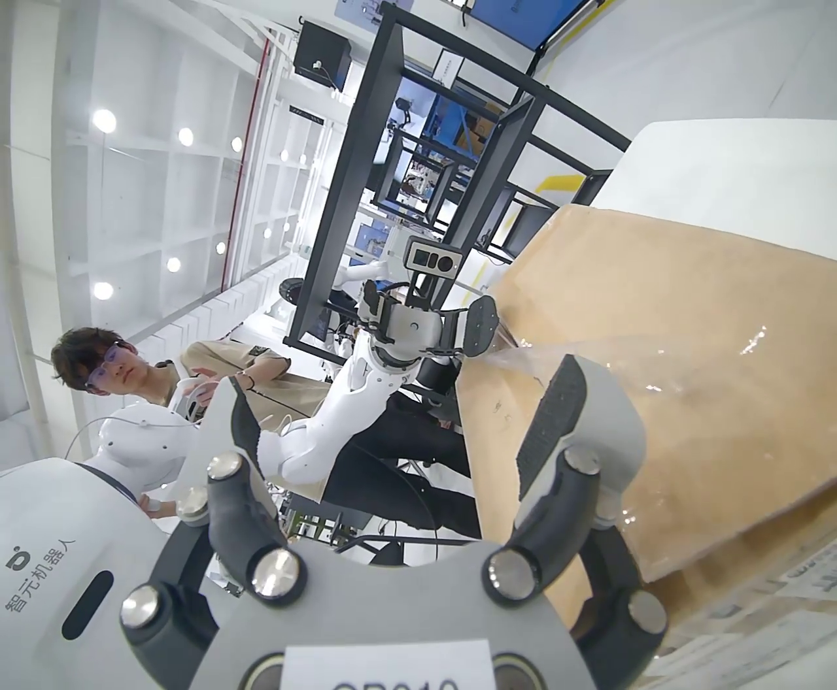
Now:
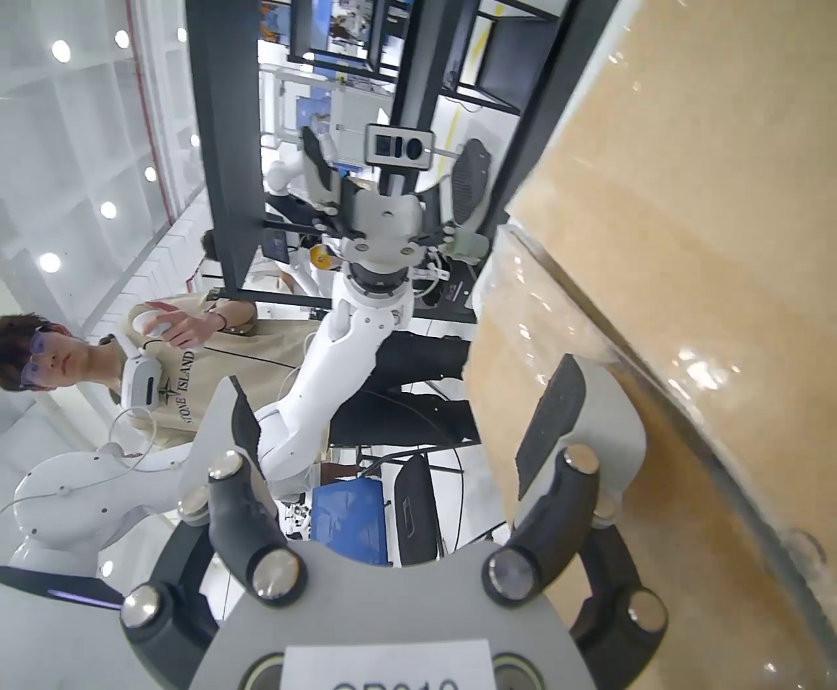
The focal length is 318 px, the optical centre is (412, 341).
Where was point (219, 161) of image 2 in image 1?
[323, 253]
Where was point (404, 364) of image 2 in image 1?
[404, 438]
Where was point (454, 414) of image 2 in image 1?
[437, 498]
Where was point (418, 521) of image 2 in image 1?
hidden
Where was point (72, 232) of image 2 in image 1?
[136, 274]
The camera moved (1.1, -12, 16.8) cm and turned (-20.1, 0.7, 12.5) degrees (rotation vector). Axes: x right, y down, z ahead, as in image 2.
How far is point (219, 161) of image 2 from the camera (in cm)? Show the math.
In image 1: (323, 253)
Lens distortion: too large to triangulate
Estimated depth: about 48.0 cm
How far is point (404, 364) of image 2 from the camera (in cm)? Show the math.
In image 1: (404, 438)
Lens distortion: small
Corrected for the turn = (404, 438) rotated by (20.1, -0.7, -12.5) degrees = (409, 324)
Parallax in y = 324 - 364 = -40 px
Pixels from centre = 324 - 341 = -17 px
Depth = (focal length * move down - pixels from centre * move ahead) / parallax = (318 * (-12) - (-17) * 16.8) / (-40) = (-3816 - (-285.6)) / (-40) = -3530.4 / (-40) = 88.3 cm
